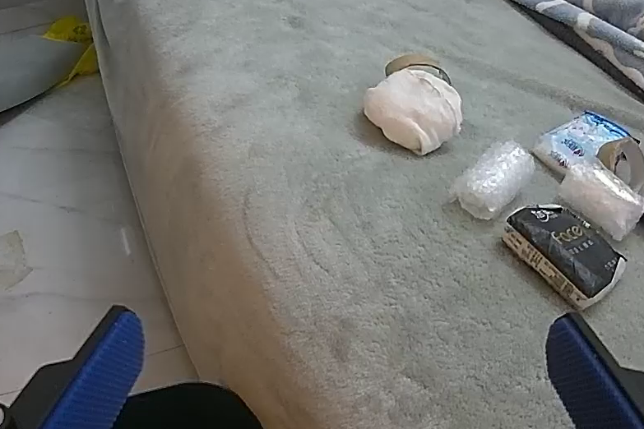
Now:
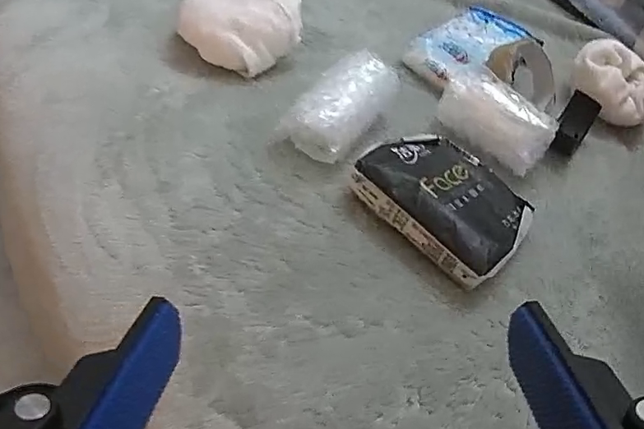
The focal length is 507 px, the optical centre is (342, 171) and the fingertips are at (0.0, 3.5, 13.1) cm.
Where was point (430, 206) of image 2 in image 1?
[557, 250]
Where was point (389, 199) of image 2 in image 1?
[530, 244]
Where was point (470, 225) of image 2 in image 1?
[583, 265]
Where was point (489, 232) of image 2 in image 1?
[596, 271]
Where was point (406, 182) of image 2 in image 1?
[542, 233]
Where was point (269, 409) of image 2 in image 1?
[443, 375]
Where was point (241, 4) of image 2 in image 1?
[418, 98]
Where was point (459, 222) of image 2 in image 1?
[576, 262]
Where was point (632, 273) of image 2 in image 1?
out of view
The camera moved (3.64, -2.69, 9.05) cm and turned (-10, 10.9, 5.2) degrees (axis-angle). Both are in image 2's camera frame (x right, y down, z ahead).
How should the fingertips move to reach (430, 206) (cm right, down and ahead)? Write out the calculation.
In image 1: (557, 250)
Lens distortion: too large to triangulate
Depth by eye ≈ 20.0 cm
Right of the camera = (x − centre x) × depth / focal length = (430 − 342) × 20.0 / 507 = 3.5 cm
Down from the camera = (y − centre y) × depth / focal length = (206 − 171) × 20.0 / 507 = 1.4 cm
Offset = (right, down, depth) − fingertips = (3.5, 1.4, 20.0) − (0.0, 3.5, 13.1) = (3.5, -2.1, 6.9) cm
Would the fingertips close on that exact spot? no
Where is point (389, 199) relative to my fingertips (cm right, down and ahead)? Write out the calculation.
In image 1: (530, 244)
Lens distortion: too large to triangulate
Depth by eye ≈ 20.5 cm
Right of the camera = (x − centre x) × depth / focal length = (389 − 342) × 20.5 / 507 = 1.9 cm
Down from the camera = (y − centre y) × depth / focal length = (199 − 171) × 20.5 / 507 = 1.1 cm
Offset = (right, down, depth) − fingertips = (1.9, 1.1, 20.5) − (0.0, 3.5, 13.1) = (1.9, -2.4, 7.4) cm
Would the fingertips close on that exact spot? no
